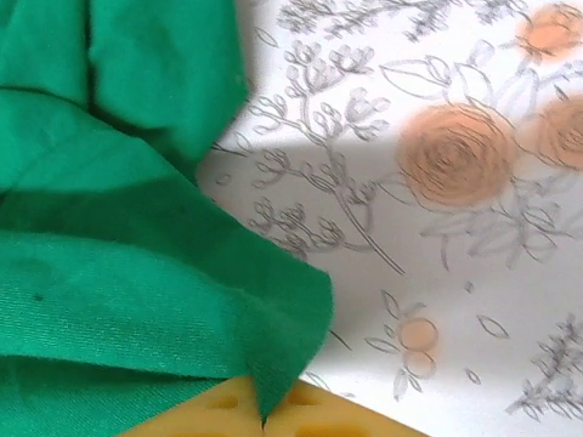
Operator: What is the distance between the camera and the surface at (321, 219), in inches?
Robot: Approximately 7.2 inches.
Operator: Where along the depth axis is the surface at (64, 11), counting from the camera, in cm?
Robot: 17.1 centimetres from the camera.
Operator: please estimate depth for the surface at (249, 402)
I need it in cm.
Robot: I'd estimate 7.9 centimetres.
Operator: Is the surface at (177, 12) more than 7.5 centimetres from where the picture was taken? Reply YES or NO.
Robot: YES
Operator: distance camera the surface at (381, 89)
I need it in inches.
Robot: About 7.3 inches from the camera.
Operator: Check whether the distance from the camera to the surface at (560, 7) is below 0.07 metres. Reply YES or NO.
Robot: NO
